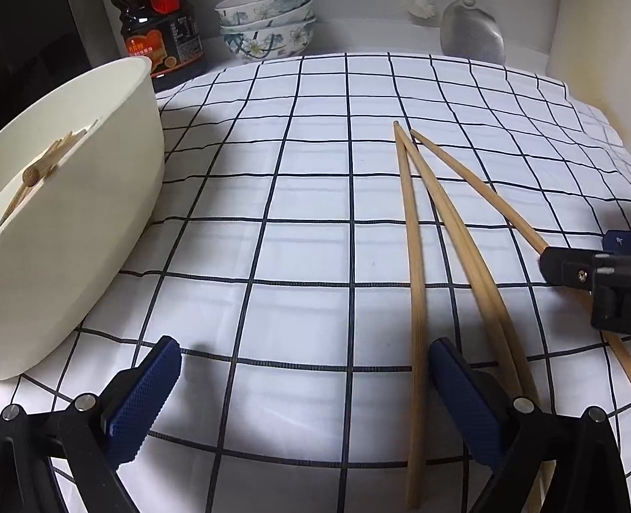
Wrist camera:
Of the spot at (x=273, y=128) and the spot at (x=211, y=408), the one in front from the camera's view is the spot at (x=211, y=408).
The estimated distance from the spot at (x=549, y=236) to the spot at (x=213, y=323) is 7.6 inches.
The range from the camera to the spot at (x=213, y=323) is 5.0 inches.
The nearer to the camera, of the spot at (x=467, y=27) and the spot at (x=260, y=471), is the spot at (x=260, y=471).
Between the spot at (x=549, y=236) and the spot at (x=436, y=85), the one more in the foreground is the spot at (x=549, y=236).
